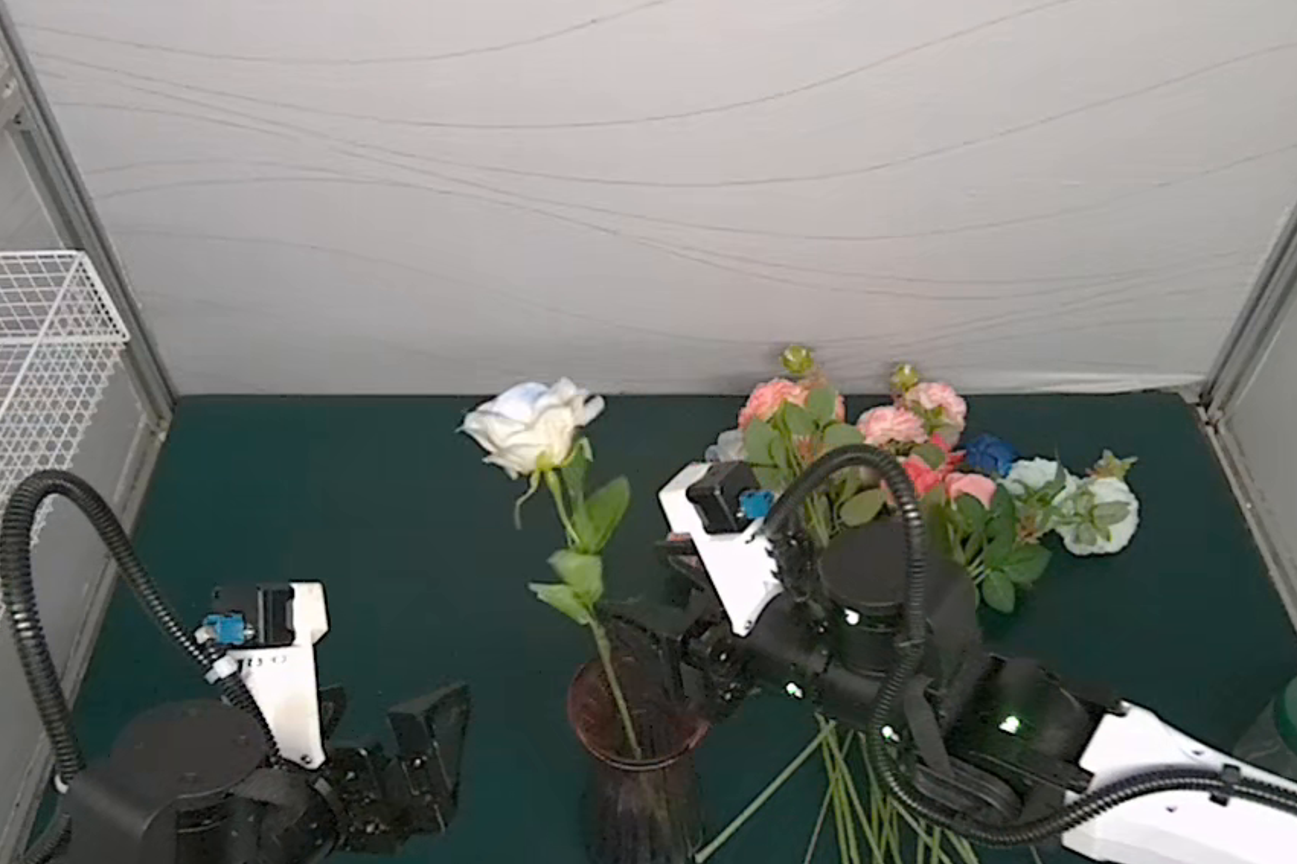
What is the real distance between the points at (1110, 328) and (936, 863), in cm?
64.3
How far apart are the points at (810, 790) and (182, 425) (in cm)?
80.6
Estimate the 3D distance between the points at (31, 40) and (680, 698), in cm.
81.9
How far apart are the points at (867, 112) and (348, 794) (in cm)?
75.3
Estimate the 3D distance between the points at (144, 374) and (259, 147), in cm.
32.1
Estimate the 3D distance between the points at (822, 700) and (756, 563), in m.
0.082
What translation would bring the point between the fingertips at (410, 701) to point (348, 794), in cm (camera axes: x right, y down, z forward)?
-1.0, 2.8, -9.8
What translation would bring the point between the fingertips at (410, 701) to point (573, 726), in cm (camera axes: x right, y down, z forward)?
8.9, 3.3, 9.2
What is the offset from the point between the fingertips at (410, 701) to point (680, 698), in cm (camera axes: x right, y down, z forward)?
15.7, -0.4, -1.1
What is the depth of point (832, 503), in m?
1.072
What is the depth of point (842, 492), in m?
1.082
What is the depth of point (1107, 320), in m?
1.214
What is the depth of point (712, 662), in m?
0.613
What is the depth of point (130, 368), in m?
1.208
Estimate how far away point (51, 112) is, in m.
1.003
